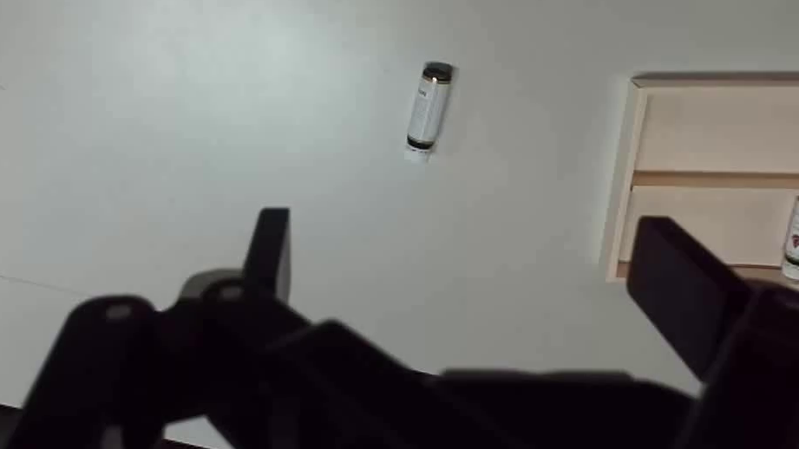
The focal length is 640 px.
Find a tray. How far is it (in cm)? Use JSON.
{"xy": [757, 133], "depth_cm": 53.0}
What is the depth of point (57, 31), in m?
0.535
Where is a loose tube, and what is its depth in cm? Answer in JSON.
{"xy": [430, 107], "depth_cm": 52.9}
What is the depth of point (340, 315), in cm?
63.4
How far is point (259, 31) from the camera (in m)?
0.524
